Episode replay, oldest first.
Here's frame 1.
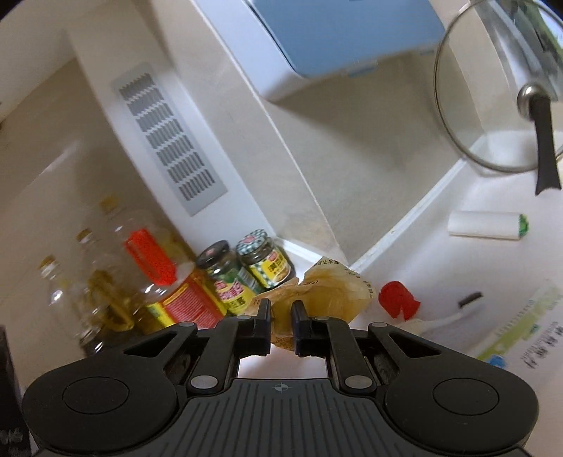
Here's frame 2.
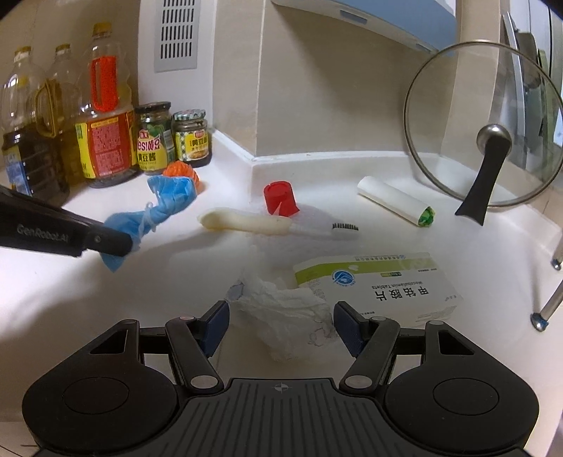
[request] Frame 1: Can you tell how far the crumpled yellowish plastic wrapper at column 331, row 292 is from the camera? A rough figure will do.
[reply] 144 millimeters
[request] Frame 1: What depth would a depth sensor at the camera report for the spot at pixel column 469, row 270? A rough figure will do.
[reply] 258 millimeters
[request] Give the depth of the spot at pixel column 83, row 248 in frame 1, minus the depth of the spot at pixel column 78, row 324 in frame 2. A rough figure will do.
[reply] 219 millimeters
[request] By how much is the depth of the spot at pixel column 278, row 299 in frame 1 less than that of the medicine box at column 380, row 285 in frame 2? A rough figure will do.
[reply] 58 millimeters
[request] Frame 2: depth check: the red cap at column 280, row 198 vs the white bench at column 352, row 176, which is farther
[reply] the white bench
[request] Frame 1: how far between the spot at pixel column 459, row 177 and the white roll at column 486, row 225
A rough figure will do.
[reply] 125 millimeters
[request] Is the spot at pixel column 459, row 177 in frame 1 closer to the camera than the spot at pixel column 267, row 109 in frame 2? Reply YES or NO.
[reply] NO
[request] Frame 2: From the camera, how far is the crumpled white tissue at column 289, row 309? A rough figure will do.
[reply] 152 millimeters
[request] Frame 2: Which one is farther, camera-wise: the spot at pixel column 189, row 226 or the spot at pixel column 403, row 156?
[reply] the spot at pixel column 403, row 156
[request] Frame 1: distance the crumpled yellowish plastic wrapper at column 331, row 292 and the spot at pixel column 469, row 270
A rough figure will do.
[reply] 232 millimeters
